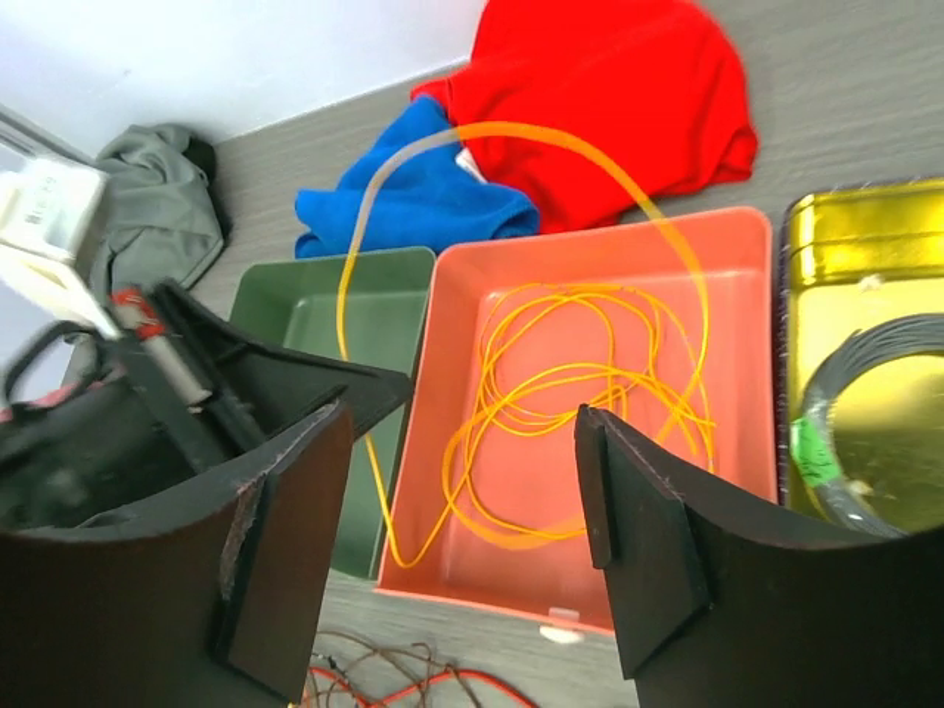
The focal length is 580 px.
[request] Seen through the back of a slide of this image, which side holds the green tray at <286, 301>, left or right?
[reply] Right
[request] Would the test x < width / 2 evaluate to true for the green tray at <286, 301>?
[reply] Yes
